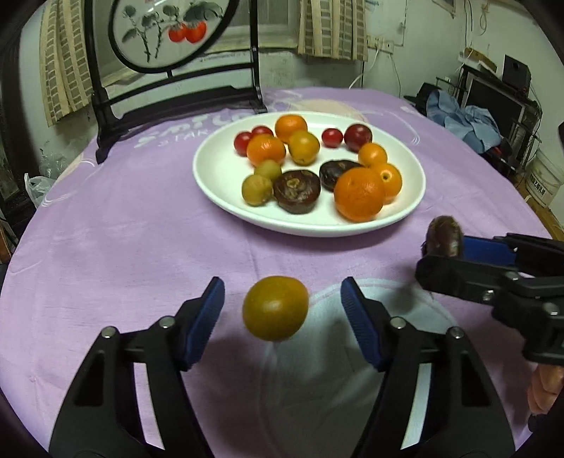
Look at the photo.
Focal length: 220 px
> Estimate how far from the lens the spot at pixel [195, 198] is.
213 millimeters
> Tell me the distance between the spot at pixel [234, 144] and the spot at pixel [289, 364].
239 millimeters
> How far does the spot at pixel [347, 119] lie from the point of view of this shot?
299 millimeters
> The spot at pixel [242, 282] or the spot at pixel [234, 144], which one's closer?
the spot at pixel [242, 282]
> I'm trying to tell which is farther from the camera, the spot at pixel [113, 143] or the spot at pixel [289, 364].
the spot at pixel [113, 143]
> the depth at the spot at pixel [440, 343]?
59 millimeters
